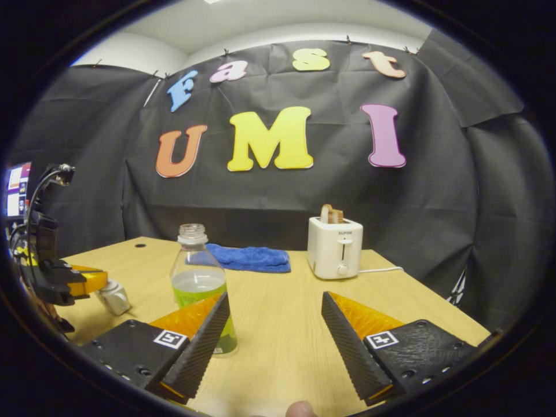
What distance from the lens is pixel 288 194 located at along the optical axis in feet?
2.18

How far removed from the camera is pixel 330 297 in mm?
125

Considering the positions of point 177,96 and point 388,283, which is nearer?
point 388,283

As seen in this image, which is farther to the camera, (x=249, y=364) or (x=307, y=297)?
(x=307, y=297)

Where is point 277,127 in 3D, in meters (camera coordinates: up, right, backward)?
(0.357, 0.001, -0.681)

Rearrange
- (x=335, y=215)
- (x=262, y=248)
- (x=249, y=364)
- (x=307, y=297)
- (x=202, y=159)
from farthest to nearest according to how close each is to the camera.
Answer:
1. (x=202, y=159)
2. (x=262, y=248)
3. (x=335, y=215)
4. (x=307, y=297)
5. (x=249, y=364)

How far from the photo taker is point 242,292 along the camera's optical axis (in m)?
0.35

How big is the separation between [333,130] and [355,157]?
13.9cm

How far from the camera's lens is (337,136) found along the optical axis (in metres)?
0.60

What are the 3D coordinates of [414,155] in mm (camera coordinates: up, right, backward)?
(219, 464, -506)

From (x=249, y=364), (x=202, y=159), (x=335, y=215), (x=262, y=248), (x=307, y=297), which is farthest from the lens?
(x=202, y=159)

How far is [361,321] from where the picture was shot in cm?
8.7

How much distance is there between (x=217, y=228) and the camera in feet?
2.44

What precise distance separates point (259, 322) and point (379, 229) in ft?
1.69

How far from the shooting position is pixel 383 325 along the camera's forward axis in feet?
0.25

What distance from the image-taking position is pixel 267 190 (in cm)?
68.8

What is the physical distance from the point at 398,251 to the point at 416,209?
0.18 meters

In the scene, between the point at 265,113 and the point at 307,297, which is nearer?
the point at 307,297

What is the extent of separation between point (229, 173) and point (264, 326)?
0.64 m

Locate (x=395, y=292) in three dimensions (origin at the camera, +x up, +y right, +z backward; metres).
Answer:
(-0.198, 0.260, -0.320)

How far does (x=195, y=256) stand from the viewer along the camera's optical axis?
163mm

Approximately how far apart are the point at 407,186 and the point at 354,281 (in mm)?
396

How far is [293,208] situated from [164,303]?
1.681 feet
